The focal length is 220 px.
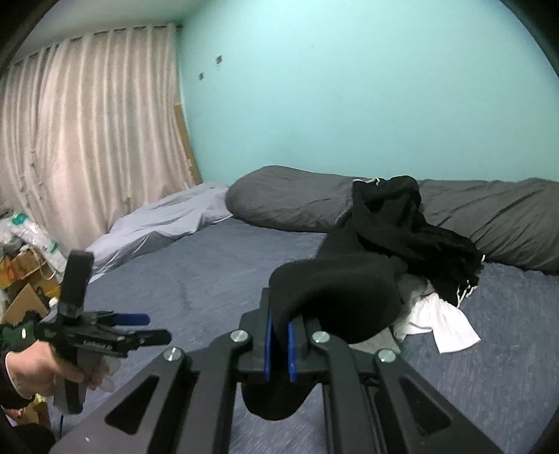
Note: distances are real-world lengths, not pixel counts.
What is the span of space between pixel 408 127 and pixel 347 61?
434mm

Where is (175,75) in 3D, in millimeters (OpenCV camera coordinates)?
(-998, -1613, 1452)

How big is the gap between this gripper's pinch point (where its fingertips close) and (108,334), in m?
0.171

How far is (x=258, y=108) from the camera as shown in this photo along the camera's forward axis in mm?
1174

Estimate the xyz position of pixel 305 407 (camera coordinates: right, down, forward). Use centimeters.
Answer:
(4.4, 26.9, 27.4)

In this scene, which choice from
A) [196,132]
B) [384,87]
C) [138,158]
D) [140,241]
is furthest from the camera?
[196,132]

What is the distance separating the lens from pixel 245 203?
105.8 centimetres

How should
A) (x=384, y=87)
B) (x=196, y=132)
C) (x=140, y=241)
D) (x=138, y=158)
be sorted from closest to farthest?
1. (x=384, y=87)
2. (x=140, y=241)
3. (x=138, y=158)
4. (x=196, y=132)

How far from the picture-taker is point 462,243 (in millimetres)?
459

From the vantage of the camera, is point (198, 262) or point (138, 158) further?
point (138, 158)

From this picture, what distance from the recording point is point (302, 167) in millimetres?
1155

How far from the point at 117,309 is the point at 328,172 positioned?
111.7 cm

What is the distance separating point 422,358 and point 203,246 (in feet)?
3.020

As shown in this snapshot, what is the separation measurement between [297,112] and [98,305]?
1.303 m

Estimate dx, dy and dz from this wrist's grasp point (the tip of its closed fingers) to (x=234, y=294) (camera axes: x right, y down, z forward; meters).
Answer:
(-0.128, 0.115, 0.464)

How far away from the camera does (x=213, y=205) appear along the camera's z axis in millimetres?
1260

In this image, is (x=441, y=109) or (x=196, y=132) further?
(x=196, y=132)

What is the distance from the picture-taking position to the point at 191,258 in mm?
852

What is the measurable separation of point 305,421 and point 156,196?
1954 mm

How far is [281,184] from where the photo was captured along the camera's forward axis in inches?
39.59

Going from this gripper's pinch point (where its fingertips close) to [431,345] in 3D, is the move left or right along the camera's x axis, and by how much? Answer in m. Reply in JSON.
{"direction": "right", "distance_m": 0.302}

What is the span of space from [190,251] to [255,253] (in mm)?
331

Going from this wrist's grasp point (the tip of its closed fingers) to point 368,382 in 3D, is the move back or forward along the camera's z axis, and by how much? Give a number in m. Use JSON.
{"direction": "back", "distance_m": 0.067}

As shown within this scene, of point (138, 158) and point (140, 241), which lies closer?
point (140, 241)

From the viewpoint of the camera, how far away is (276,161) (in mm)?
1258

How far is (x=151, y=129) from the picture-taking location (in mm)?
1470

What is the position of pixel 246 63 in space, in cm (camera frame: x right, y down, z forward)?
(-21.4, -117.9, 105.5)
